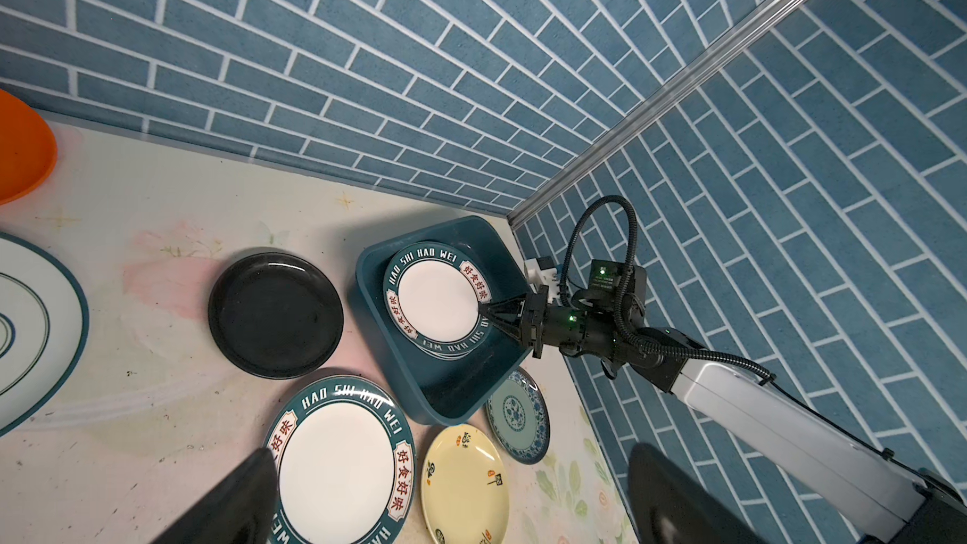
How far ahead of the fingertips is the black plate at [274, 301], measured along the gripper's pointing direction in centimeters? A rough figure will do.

Around 31 cm forward.

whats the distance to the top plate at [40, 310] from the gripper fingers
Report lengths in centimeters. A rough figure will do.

About 42 cm from the top plate at [40, 310].

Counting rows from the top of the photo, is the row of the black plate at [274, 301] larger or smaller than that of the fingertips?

The row number is smaller for the black plate at [274, 301].

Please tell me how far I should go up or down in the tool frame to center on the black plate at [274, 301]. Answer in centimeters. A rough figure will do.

The gripper should go 15 cm down.

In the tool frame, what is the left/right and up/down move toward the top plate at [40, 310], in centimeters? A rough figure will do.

You'd move 36 cm left and 9 cm down.

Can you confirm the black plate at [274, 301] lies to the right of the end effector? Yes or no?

no

